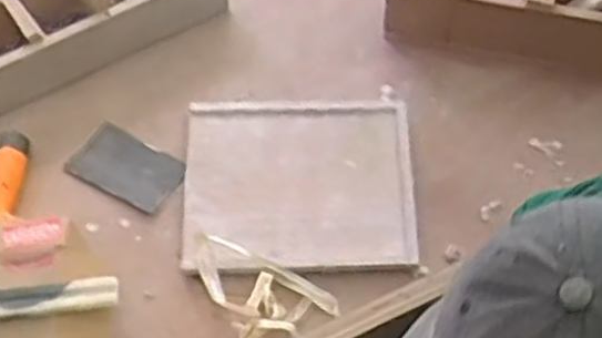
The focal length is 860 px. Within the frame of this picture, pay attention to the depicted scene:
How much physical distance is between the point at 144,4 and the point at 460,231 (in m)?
0.581

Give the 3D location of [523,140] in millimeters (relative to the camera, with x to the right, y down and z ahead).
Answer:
(336, -44, 1294)

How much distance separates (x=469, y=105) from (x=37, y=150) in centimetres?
65.5

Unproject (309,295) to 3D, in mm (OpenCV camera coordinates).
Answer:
(12, 171, 1163)

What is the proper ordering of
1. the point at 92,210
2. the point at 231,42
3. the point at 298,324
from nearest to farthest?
1. the point at 298,324
2. the point at 92,210
3. the point at 231,42

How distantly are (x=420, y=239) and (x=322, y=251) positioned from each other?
0.140 metres

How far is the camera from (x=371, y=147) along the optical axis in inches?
50.71

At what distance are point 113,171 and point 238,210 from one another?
20.1cm

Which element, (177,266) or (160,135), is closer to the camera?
(177,266)

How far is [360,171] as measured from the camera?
1.269 m

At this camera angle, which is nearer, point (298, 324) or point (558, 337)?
point (558, 337)

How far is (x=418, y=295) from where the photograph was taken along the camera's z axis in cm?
111.9

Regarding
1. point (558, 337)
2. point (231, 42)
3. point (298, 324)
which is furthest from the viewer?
point (231, 42)

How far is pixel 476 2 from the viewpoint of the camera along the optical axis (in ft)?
4.267

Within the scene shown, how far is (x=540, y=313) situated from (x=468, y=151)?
84.3 centimetres

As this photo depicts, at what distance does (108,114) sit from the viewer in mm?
1337

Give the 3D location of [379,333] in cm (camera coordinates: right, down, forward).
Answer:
(10.0, 20.9, 108.4)

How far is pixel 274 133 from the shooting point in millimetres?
1311

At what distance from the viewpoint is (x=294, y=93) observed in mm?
1338

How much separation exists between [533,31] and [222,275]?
592 millimetres

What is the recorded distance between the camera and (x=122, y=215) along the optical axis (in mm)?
1255

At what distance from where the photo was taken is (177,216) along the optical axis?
48.62 inches
